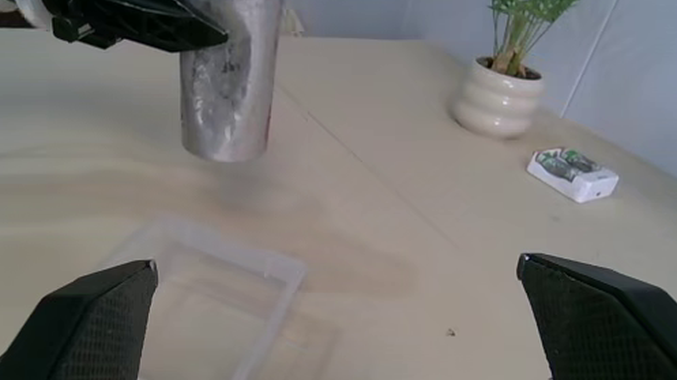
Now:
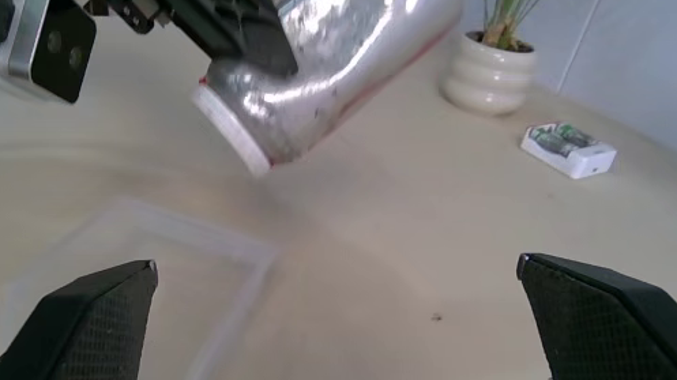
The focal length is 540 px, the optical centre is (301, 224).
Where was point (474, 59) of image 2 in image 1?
[484, 84]
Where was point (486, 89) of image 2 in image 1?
[495, 113]
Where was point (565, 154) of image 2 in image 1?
[570, 178]
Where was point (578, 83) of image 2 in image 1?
[582, 109]
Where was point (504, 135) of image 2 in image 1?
[511, 158]
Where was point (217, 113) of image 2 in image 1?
moved
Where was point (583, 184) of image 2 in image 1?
[588, 208]
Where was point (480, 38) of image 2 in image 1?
[489, 65]
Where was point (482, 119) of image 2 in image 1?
[491, 142]
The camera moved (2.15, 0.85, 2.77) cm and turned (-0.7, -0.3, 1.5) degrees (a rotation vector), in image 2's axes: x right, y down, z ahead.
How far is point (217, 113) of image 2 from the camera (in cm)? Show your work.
In image 1: it moved, so can't triangulate
Depth by eye ~ 20.7 cm
